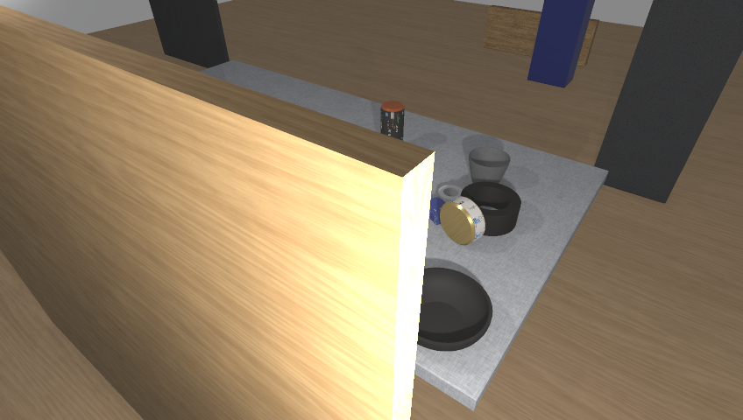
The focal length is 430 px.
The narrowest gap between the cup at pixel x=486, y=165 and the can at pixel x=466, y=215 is 128 mm.
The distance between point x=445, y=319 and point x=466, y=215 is 186 mm.
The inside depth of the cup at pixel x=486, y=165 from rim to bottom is 65 mm.
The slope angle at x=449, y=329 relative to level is 0 degrees.
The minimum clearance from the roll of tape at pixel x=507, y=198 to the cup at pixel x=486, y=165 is 24 mm.
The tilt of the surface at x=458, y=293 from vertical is 51 degrees.
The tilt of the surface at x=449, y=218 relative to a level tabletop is 90 degrees.
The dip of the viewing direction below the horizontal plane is 37 degrees.
